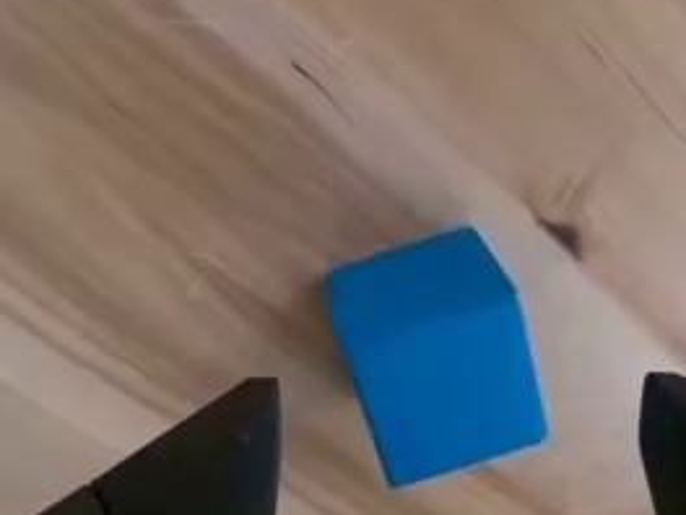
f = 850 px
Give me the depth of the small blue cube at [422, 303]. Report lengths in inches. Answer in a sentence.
In camera coordinates, the small blue cube at [422, 303] has a depth of 5.5 inches.
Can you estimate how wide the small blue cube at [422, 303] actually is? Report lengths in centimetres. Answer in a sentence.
Measured across, the small blue cube at [422, 303] comes to 2.8 centimetres.
